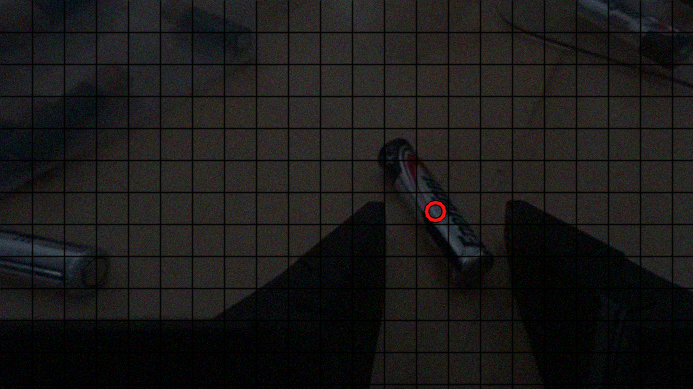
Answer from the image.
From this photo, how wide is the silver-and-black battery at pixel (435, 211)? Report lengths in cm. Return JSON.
{"result_cm": 1.0}

